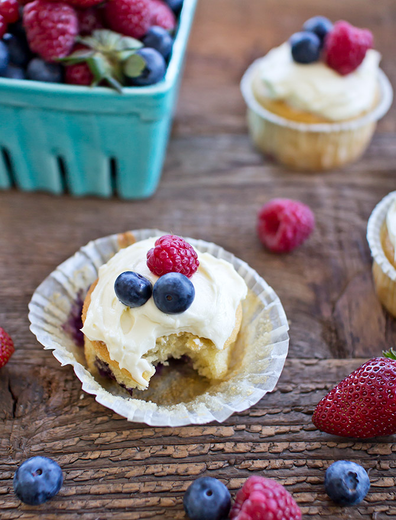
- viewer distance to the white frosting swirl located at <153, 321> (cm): 28.6
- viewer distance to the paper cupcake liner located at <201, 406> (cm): 28.9
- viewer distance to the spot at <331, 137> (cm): 39.5
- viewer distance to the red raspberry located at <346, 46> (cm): 38.1
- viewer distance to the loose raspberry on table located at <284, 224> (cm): 35.7
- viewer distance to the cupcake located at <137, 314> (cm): 28.7
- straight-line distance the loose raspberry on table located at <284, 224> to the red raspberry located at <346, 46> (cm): 9.3
